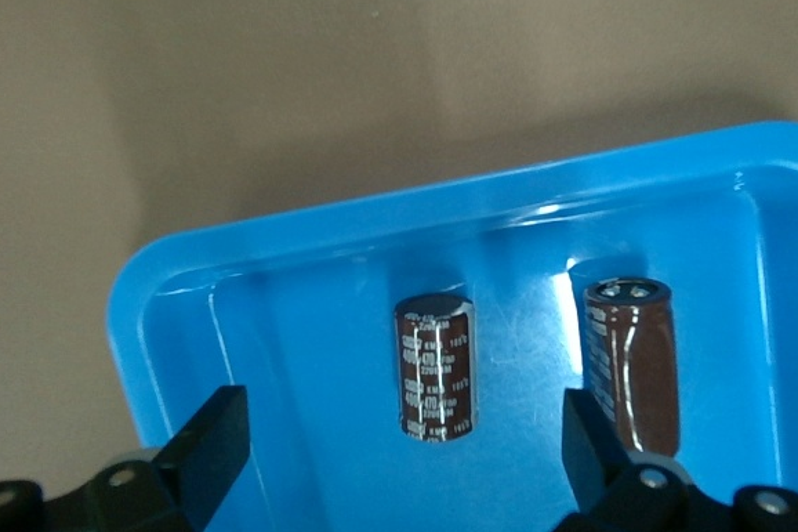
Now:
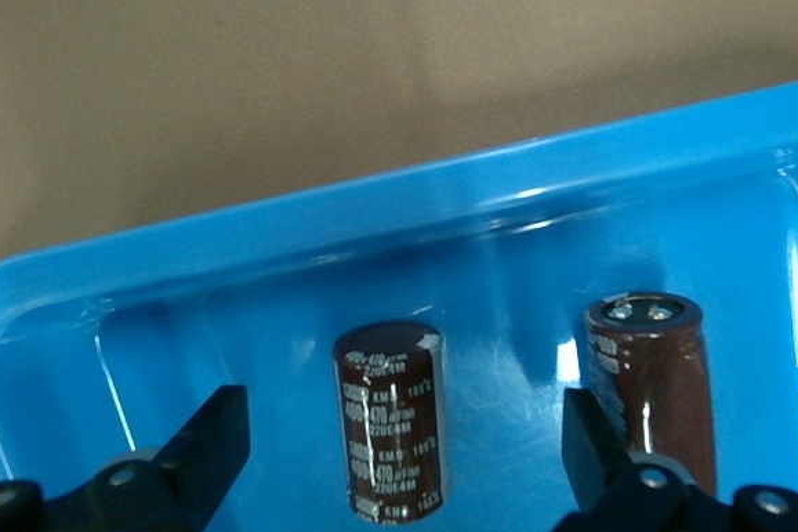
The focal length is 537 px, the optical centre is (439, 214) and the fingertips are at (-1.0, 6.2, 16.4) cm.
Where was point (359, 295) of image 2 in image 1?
[412, 271]
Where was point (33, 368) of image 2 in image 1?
[169, 317]
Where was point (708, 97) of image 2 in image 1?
[679, 134]
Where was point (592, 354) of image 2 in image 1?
[588, 322]
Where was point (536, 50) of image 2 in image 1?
[552, 90]
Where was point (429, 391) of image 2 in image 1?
[466, 343]
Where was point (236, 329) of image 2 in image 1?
[319, 293]
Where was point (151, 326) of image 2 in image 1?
[254, 288]
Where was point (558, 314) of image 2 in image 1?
[564, 291]
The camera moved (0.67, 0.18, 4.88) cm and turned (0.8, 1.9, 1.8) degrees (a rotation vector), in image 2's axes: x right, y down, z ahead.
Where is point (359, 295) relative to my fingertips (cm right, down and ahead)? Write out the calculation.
Same point in image 1: (412, 271)
Lens distortion: small
With the camera's turn undone = (412, 271) rotated by (-0.8, -1.9, -1.8) degrees = (396, 280)
Disparity in x = 396 - 359 = 37 px
Pixels from centre = 396 - 439 = -43 px
Depth = (focal length * move right - pixels from centre * move ahead) / disparity = (537 * 0.67 - (-43) * 4.88) / 37 = (359.79 - (-209.84)) / 37 = 569.63 / 37 = 15.4 cm
Right of the camera = (x - centre x) * depth / focal length = (359 - 439) * 15.4 / 537 = -2.3 cm
Down from the camera = (y - centre y) * depth / focal length = (295 - 214) * 15.4 / 537 = 2.3 cm
Offset = (right, down, depth) - fingertips = (-2.3, 2.3, 15.4) - (-1.0, 6.2, 16.4) = (-1.3, -3.9, -1.0) cm
Is that point where the fingertips would close? no
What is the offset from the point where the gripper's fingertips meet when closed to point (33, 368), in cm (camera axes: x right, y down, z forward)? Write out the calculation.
Same point in image 1: (169, 317)
Lens distortion: small
With the camera's turn undone = (169, 317) rotated by (-0.8, -1.9, -1.8) degrees = (149, 336)
Disparity in x = 149 - 33 = 116 px
Pixels from centre = 149 - 439 = -290 px
Depth = (focal length * move right - pixels from centre * move ahead) / disparity = (537 * 0.67 - (-290) * 4.88) / 116 = (359.79 - (-1415.2)) / 116 = 1774.99 / 116 = 15.3 cm
Right of the camera = (x - centre x) * depth / focal length = (33 - 439) * 15.3 / 537 = -11.6 cm
Down from the camera = (y - centre y) * depth / focal length = (368 - 214) * 15.3 / 537 = 4.4 cm
Offset = (right, down, depth) - fingertips = (-11.6, 4.4, 15.3) - (-1.0, 6.2, 16.4) = (-10.6, -1.8, -1.1) cm
Is that point where the fingertips would close? no
